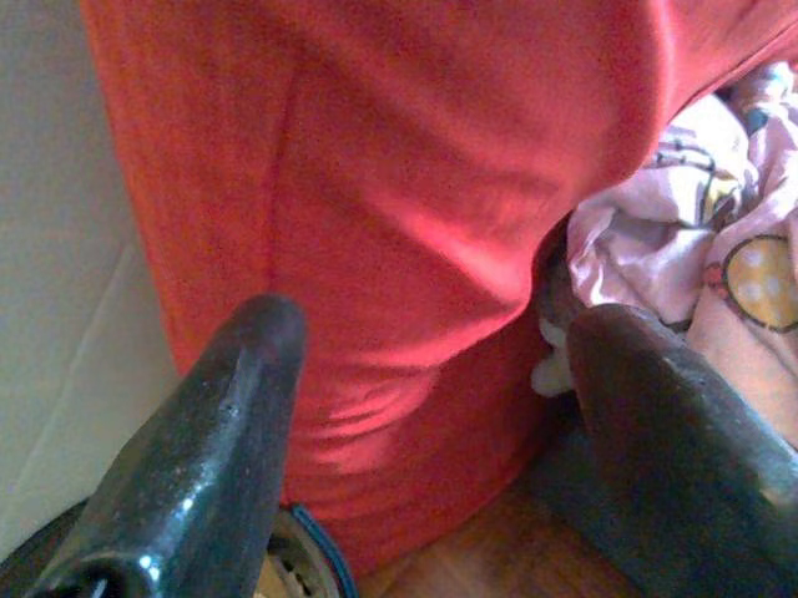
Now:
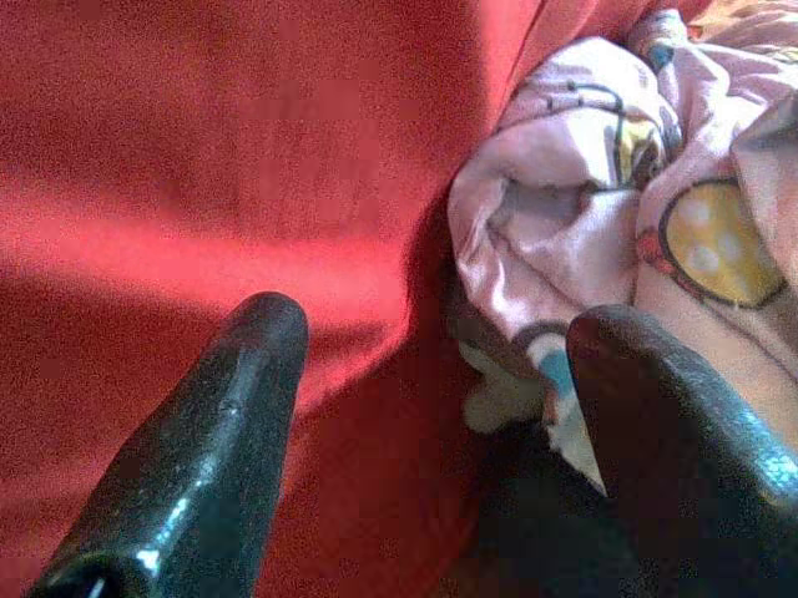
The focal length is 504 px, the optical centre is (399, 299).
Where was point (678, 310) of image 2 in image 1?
[724, 324]
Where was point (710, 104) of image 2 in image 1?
[786, 170]
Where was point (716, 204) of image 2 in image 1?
[769, 254]
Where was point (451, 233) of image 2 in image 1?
[568, 243]
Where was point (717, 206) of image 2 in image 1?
[769, 255]
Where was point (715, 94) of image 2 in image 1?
[791, 162]
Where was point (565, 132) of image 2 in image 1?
[666, 182]
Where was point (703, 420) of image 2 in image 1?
on the gripper
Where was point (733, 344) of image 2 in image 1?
[760, 353]
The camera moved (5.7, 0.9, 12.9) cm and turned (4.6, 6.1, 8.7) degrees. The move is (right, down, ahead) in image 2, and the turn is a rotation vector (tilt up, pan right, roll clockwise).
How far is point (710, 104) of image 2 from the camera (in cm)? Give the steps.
Same point in image 1: (786, 170)
Lens distortion: small
With the camera's turn undone = (786, 170) rotated by (-4.6, -6.1, -8.7) degrees = (682, 172)
Disparity in y = 172 - 104 = 68 px
Pixels from centre = 172 - 299 = -127 px
Depth = (focal length * move down - pixels from centre * move ahead) / disparity = (504 * 0.9 - (-127) * 12.9) / 68 = (453.6 - (-1638.3)) / 68 = 2091.9 / 68 = 30.8 cm
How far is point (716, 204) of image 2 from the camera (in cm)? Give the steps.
Same point in image 1: (769, 254)
Lens distortion: small
With the camera's turn undone = (769, 254) rotated by (-4.6, -6.1, -8.7) degrees = (683, 249)
Disparity in y = 249 - 204 = 45 px
Pixels from centre = 249 - 299 = -50 px
Depth = (focal length * move down - pixels from centre * move ahead) / disparity = (504 * 0.9 - (-50) * 12.9) / 45 = (453.6 - (-645)) / 45 = 1098.6 / 45 = 24.4 cm
